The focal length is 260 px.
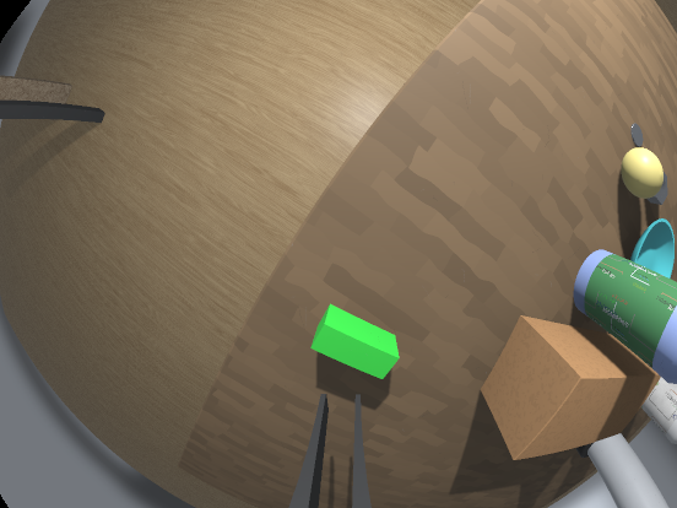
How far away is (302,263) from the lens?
169mm

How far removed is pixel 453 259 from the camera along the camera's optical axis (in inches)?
6.23

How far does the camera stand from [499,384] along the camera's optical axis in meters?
0.16

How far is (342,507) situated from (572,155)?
512 mm

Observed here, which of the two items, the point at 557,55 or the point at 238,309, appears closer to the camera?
the point at 557,55

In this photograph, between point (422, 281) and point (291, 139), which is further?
point (291, 139)

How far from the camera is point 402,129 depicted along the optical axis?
14.1 centimetres

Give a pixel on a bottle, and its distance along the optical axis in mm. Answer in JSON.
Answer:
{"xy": [628, 314], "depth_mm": 90}

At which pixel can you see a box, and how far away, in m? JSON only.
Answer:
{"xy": [563, 388], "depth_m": 0.096}

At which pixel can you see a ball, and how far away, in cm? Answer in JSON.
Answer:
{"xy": [633, 174], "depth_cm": 10.0}

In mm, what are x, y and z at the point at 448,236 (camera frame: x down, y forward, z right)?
(-12, 155, 69)

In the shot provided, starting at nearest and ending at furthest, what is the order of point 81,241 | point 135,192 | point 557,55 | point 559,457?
point 557,55
point 559,457
point 135,192
point 81,241

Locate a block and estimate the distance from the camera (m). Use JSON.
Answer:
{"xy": [356, 342], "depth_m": 0.149}

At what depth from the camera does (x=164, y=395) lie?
4.064 ft

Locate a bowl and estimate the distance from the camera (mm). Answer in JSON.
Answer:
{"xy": [648, 248], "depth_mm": 127}

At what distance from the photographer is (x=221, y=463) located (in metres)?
0.26

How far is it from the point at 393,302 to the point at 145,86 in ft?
4.44

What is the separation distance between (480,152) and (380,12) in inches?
37.73

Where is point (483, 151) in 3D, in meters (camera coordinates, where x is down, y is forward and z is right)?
(-0.066, 0.139, 0.090)

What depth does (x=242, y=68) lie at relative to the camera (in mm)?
753

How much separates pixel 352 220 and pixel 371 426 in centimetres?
18.6

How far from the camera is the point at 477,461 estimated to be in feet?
0.71
